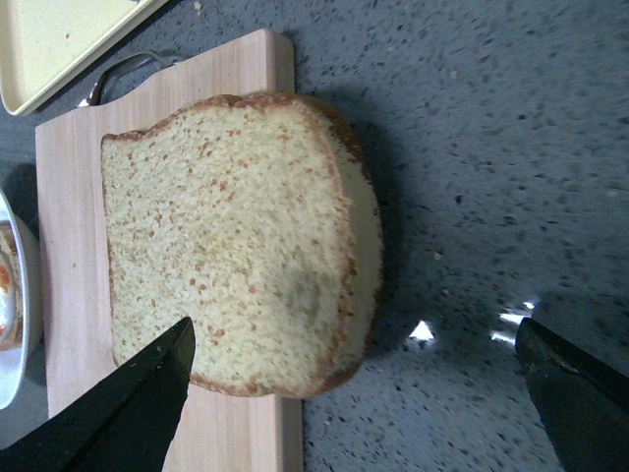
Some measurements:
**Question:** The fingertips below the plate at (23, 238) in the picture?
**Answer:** yes

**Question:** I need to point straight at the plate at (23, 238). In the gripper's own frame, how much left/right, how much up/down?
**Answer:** 21.7 centimeters left, 6.8 centimeters down

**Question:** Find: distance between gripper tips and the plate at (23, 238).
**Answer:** about 28.1 centimeters

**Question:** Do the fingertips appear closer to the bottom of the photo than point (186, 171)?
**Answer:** yes

